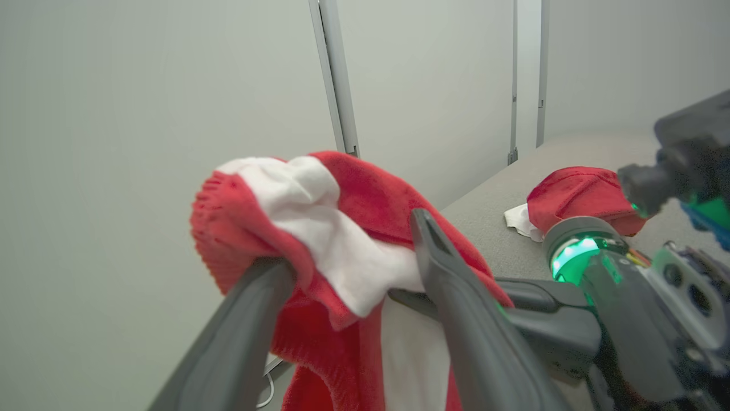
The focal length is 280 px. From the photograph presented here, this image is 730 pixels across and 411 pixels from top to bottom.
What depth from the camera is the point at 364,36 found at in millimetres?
707

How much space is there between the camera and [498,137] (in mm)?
1322

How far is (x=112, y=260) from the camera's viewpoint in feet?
1.42

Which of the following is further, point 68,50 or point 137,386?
point 137,386

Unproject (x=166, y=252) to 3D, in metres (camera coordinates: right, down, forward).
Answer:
(-0.352, 0.100, 0.486)

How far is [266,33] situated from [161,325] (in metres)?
0.59

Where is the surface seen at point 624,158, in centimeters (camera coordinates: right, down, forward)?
(70.4, -10.3, 73.4)

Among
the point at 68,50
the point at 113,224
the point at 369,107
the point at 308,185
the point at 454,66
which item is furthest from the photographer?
the point at 454,66

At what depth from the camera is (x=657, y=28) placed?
869 millimetres

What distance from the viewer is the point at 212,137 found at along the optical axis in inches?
20.05

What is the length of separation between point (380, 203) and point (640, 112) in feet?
4.49

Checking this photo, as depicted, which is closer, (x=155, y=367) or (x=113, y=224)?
(x=113, y=224)

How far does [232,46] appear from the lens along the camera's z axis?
0.51m

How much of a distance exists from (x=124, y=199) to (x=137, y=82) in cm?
18.5

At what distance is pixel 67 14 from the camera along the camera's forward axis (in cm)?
35.1

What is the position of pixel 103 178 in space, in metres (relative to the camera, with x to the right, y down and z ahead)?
(-0.398, -0.026, 0.410)

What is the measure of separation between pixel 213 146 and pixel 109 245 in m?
0.23

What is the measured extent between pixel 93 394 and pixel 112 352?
76 millimetres

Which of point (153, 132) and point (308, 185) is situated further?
point (153, 132)

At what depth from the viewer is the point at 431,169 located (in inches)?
39.84

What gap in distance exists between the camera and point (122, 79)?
0.41 metres

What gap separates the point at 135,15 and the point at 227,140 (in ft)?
0.74

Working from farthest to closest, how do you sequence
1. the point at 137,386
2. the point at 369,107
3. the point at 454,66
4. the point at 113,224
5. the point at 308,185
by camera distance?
the point at 454,66 → the point at 369,107 → the point at 137,386 → the point at 113,224 → the point at 308,185
